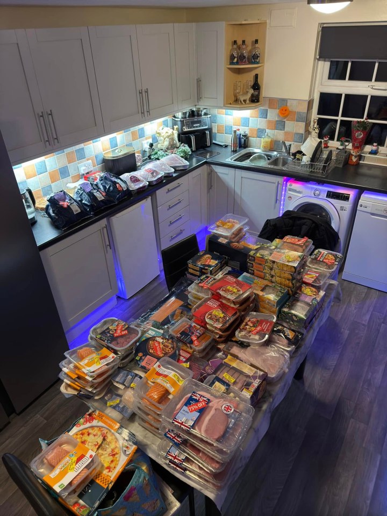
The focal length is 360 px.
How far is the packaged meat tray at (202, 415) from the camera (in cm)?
131.2
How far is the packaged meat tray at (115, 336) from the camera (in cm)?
170.1
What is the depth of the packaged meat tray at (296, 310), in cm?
182.4
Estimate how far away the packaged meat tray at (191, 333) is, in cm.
170.9
